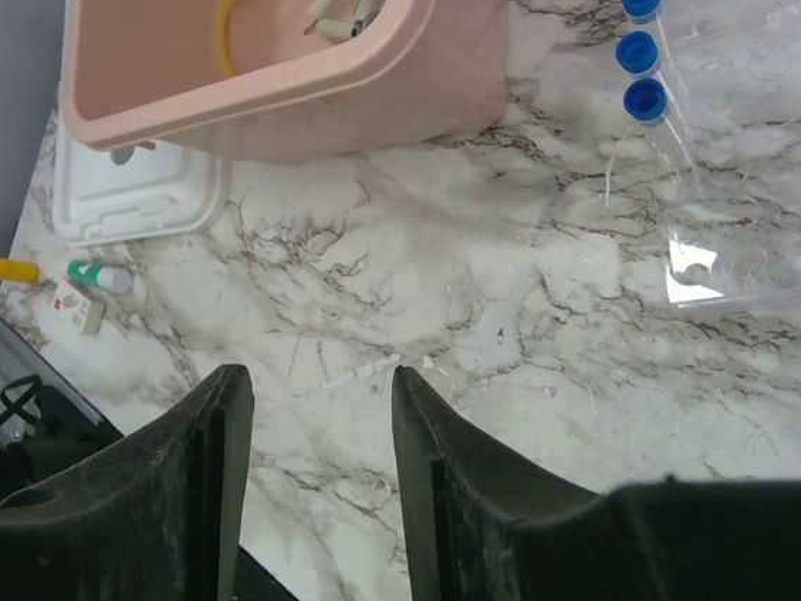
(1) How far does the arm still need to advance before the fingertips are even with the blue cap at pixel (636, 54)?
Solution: 12.8 centimeters
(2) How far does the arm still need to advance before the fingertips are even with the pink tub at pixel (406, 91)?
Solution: 15.4 centimeters
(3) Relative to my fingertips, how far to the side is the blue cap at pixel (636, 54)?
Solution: right 11.2 centimeters
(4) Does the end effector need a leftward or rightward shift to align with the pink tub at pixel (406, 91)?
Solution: right
